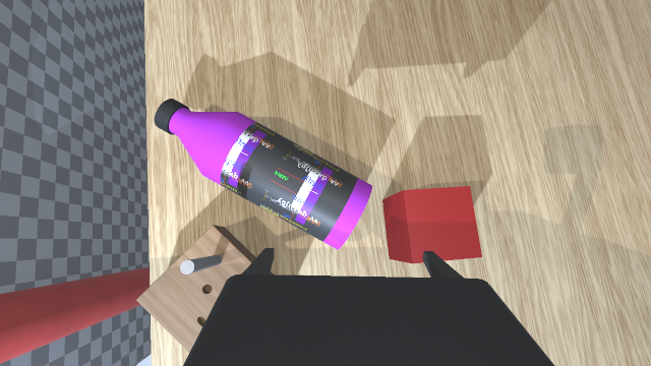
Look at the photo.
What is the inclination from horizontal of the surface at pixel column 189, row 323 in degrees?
~0°
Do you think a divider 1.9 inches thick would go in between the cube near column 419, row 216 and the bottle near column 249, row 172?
No
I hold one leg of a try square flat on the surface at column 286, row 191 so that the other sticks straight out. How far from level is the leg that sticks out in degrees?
~65°
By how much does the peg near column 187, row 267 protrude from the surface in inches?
~2.6 inches
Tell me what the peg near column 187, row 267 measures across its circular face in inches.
~0.3 inches
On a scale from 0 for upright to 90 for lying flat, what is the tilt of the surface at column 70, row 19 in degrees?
~0°
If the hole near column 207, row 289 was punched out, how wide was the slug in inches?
~0.3 inches
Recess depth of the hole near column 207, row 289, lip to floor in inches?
~0.3 inches
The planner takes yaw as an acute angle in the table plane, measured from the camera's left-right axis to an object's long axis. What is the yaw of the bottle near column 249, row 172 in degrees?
~28°
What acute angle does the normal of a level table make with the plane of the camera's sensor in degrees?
~77°
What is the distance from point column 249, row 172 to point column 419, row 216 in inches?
~5.7 inches
